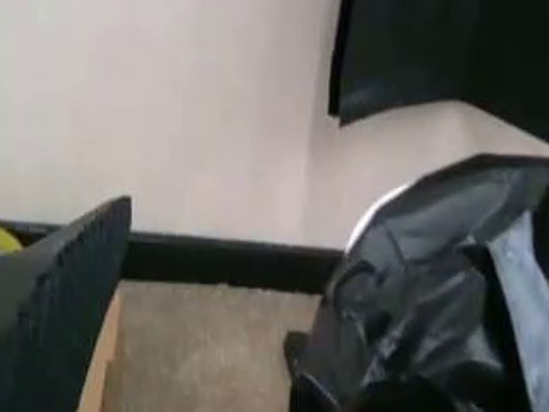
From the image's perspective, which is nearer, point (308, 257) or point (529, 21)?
point (529, 21)

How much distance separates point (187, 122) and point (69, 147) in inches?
4.83

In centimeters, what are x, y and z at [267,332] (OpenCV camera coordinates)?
(-0.5, 11.1, 64.4)

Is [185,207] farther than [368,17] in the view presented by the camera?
Yes

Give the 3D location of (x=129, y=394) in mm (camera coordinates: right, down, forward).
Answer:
(-144, 142, 563)

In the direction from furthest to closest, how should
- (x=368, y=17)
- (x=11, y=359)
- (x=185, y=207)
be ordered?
(x=185, y=207) → (x=368, y=17) → (x=11, y=359)

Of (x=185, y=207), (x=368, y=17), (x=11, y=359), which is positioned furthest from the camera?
(x=185, y=207)

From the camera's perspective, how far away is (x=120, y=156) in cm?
59.3

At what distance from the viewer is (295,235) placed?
0.664 meters

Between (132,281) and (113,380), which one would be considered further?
(132,281)

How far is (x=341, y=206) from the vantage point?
65.3 cm

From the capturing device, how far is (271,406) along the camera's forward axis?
1.906 feet

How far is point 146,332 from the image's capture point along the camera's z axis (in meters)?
0.616

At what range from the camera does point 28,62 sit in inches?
21.23

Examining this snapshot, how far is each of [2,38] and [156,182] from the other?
0.588 ft

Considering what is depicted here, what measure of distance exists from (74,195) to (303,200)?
25.2 centimetres

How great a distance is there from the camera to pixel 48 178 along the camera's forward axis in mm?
596

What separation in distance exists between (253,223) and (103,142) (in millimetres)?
179

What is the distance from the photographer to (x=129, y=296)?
2.106 ft

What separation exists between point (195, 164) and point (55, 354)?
518 mm

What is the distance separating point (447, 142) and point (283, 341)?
0.836 ft

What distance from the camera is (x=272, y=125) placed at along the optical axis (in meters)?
0.597

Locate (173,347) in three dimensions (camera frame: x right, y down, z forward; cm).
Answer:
(-10.7, 11.6, 60.8)
